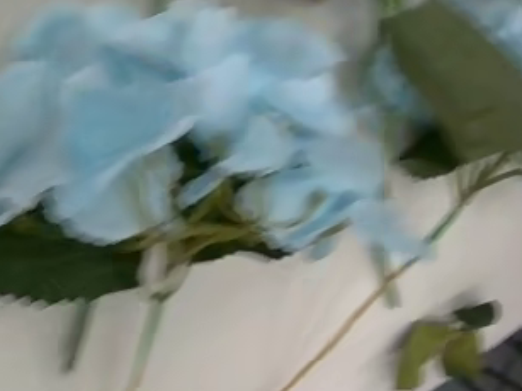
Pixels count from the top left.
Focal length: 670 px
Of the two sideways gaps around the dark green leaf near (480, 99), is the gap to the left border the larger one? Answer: Yes
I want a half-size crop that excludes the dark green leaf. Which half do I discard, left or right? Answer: Right
